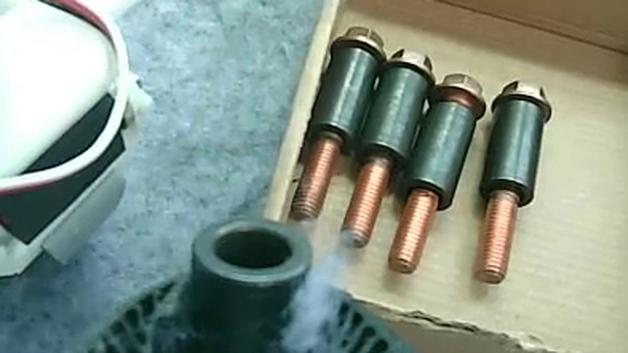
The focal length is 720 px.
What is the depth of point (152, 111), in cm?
25.0
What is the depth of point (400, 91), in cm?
24.7
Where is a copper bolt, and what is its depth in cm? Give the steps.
Location: (502, 203)
Opposite edges: (489, 283), (505, 190)
Span in the image = sqrt((505 - 489)^2 + (283 - 190)^2) = 94 px
Real span: about 3.2 cm
Depth = focal length * real span / span in the image = 720 * 3.2 / 94 = 24.5 cm
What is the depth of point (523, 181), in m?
0.24
